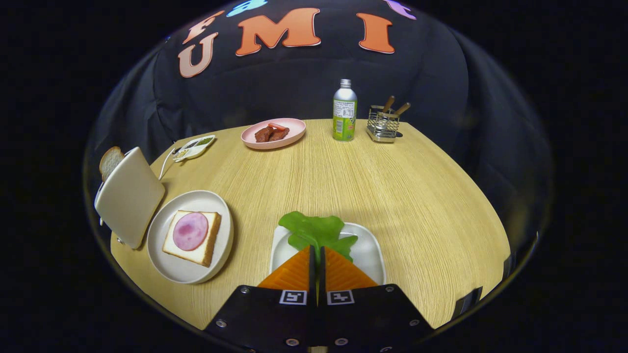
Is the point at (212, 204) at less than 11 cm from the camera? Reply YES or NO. NO
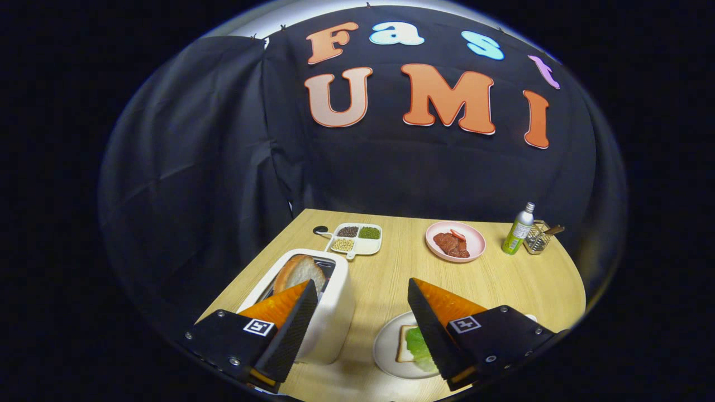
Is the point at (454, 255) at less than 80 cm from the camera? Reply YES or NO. YES
